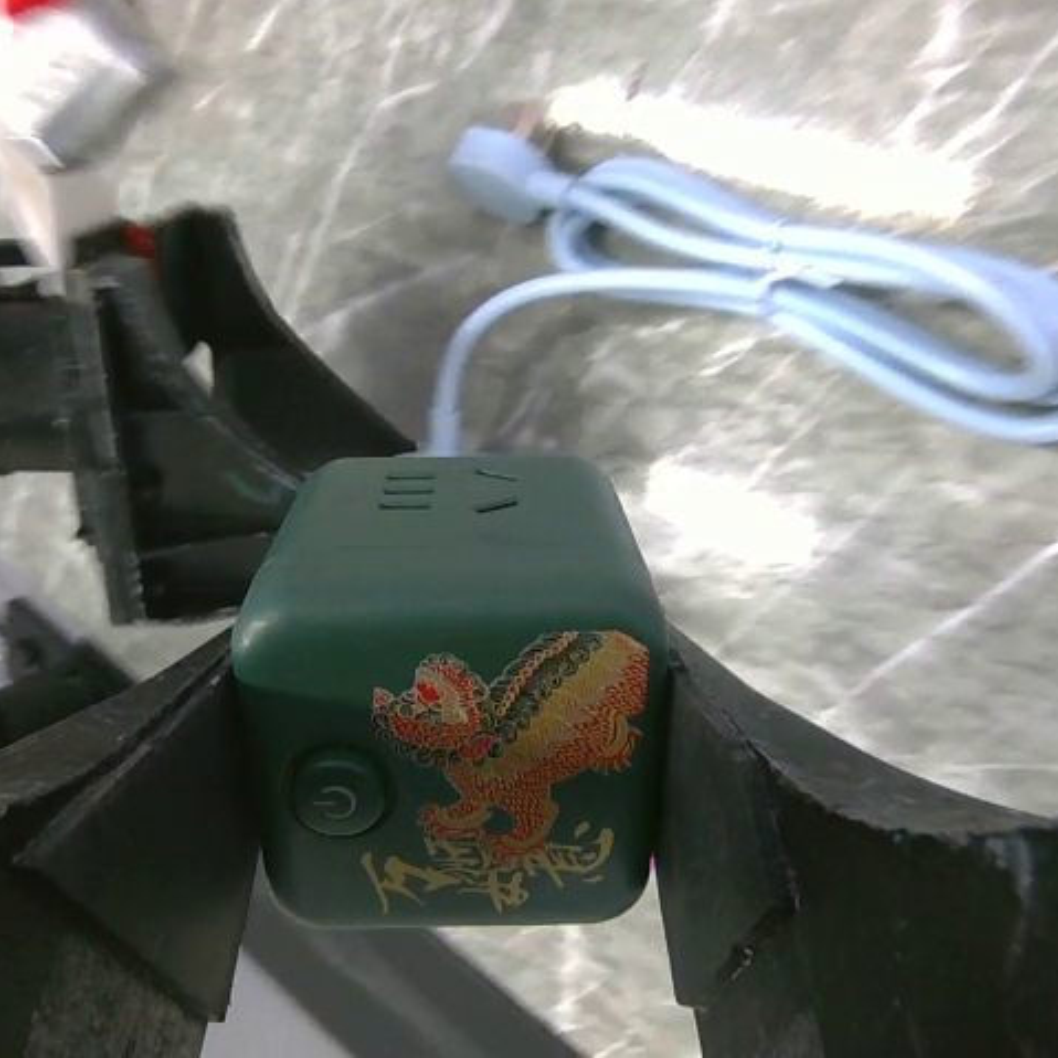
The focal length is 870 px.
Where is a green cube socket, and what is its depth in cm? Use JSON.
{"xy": [451, 637], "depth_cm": 10.6}
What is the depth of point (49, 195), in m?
0.23
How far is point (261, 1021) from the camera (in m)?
0.53
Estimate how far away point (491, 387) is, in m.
0.35
